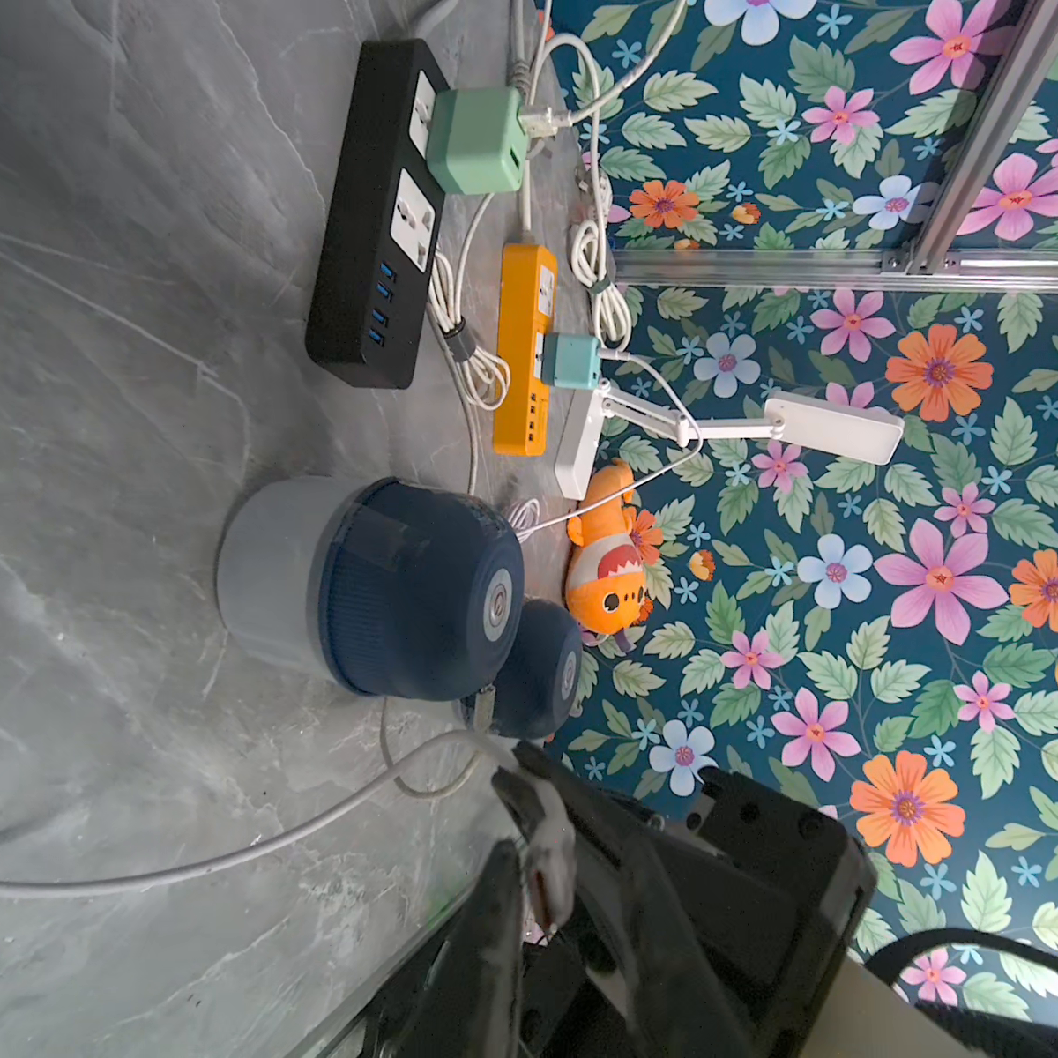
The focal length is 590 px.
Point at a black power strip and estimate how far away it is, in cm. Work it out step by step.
Pixel: (384, 207)
Opposite edges: (331, 202), (439, 222)
Apparent size = √((439 - 331)² + (222 - 202)²) = 110 px
Real size ≈ 5.5 cm
Depth = focal length × real size / apparent size = 590 × 5.5 / 110 = 29.5 cm
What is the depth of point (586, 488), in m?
0.73
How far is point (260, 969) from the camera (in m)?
0.30
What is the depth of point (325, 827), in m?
0.34
